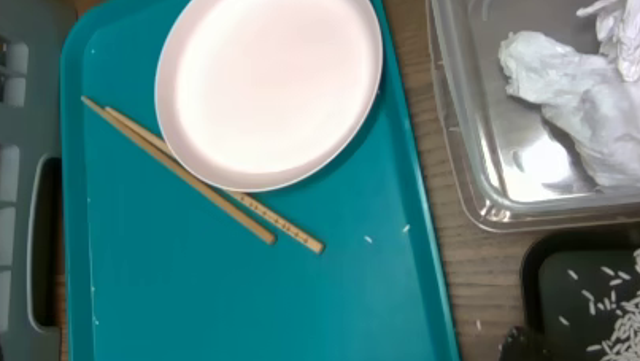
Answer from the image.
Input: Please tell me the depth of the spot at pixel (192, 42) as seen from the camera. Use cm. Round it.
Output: 42 cm
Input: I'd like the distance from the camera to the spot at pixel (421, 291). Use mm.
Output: 341 mm
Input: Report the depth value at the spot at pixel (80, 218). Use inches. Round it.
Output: 17 in
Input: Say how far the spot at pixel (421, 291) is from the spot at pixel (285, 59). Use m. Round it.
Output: 0.20 m
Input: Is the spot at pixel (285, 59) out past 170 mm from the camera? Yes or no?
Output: Yes
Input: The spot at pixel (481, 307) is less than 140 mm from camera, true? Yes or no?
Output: No
